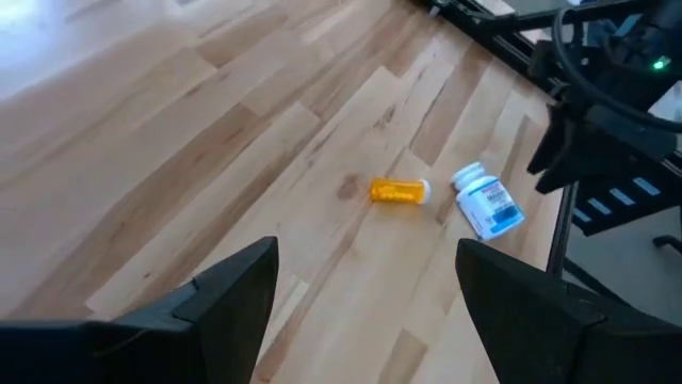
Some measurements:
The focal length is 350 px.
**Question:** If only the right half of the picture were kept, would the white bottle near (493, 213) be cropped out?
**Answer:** no

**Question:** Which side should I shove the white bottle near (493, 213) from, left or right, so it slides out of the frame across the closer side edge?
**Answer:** left

